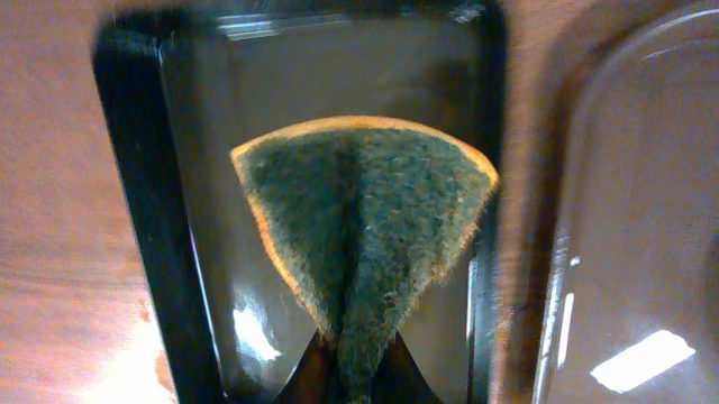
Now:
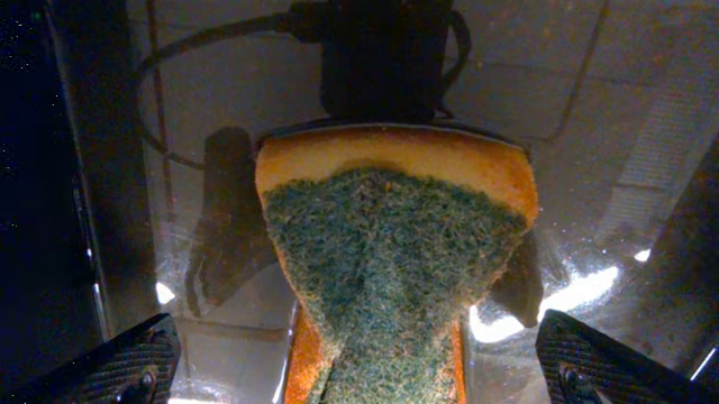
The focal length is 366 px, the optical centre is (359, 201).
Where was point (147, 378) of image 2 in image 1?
on the gripper
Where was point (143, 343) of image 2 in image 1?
on the gripper
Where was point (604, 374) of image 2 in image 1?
on the gripper
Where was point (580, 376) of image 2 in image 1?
on the gripper
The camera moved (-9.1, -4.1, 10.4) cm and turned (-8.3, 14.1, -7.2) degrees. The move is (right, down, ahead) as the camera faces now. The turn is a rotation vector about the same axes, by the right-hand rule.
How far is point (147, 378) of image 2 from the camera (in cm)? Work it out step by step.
Match in image 1: it moves with the camera, so can't triangulate
Depth by eye ≈ 8.3 cm
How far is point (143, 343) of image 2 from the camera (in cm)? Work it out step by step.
Match in image 1: it moves with the camera, so can't triangulate
Depth by eye ≈ 8.0 cm
